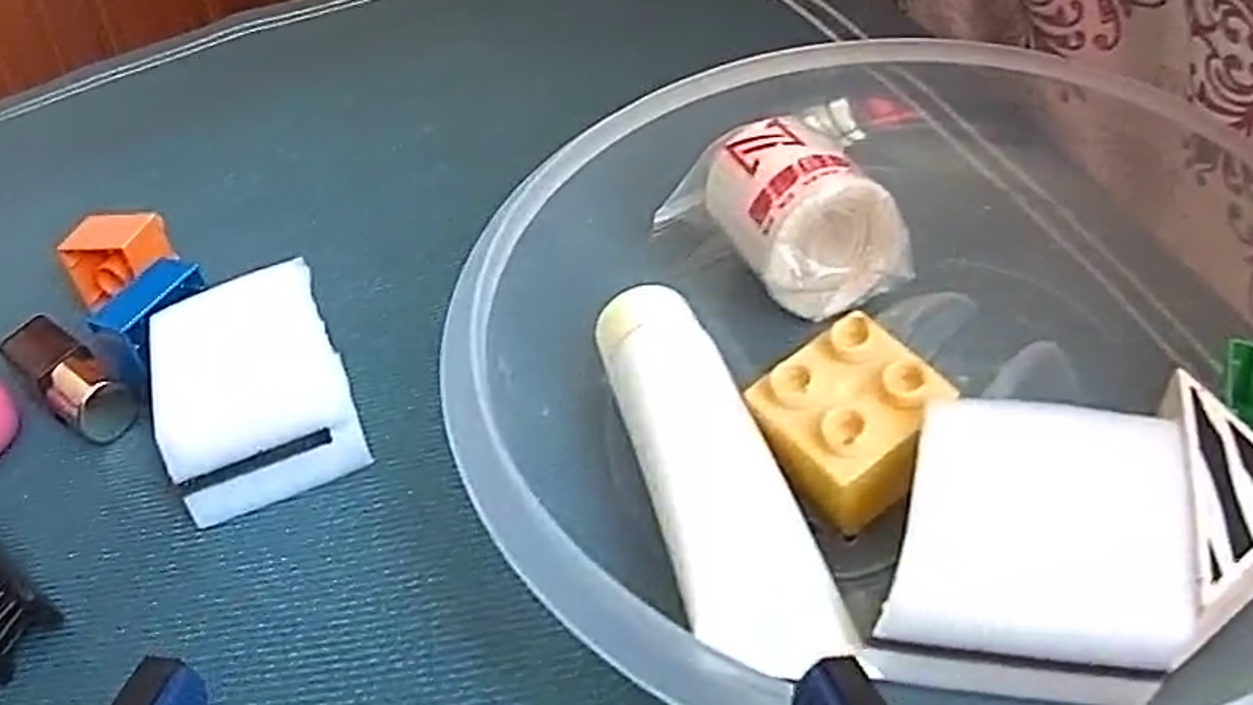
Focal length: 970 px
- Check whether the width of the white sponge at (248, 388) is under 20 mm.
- No.
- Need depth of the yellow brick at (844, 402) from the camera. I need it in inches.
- Close to 7.0 in.
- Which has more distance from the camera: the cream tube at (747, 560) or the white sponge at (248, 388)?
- That would be the white sponge.
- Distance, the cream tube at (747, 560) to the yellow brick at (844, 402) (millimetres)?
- Around 40 mm.
